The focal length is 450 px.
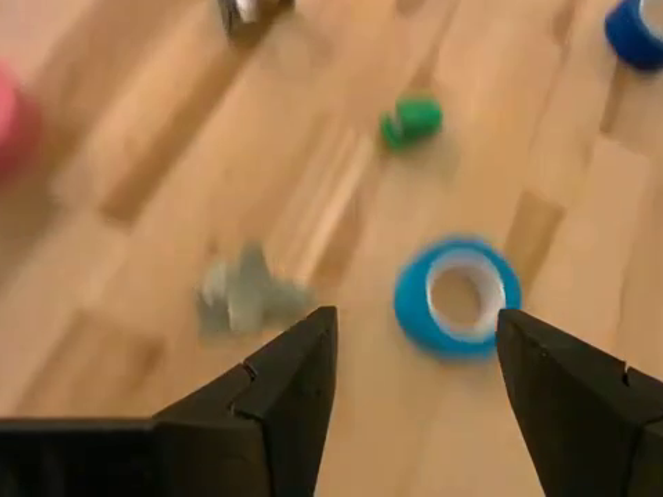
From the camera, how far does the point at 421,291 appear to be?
220 millimetres

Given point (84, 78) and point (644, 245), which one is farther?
point (644, 245)

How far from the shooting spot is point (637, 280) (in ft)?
0.886

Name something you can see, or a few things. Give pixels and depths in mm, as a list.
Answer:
- blue tape roll (457,294): 248 mm

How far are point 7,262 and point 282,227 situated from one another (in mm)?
127

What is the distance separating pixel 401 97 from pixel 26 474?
0.898 feet

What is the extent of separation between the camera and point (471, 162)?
0.274m

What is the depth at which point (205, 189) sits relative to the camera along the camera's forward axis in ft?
0.799

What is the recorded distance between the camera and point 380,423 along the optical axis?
0.225 metres

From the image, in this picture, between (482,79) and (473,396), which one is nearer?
(473,396)

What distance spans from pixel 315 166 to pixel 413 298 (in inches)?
3.73

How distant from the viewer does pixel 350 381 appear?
22.8cm

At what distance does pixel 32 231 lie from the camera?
0.226 metres

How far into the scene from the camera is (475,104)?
0.286 meters

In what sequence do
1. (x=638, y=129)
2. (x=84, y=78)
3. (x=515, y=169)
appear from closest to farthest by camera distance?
(x=84, y=78)
(x=515, y=169)
(x=638, y=129)

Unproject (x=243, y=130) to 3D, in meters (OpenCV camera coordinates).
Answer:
(-0.048, -0.066, 0.256)

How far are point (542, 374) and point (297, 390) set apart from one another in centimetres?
4.3

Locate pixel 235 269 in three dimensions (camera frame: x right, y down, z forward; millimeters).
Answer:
(-39, 9, 191)
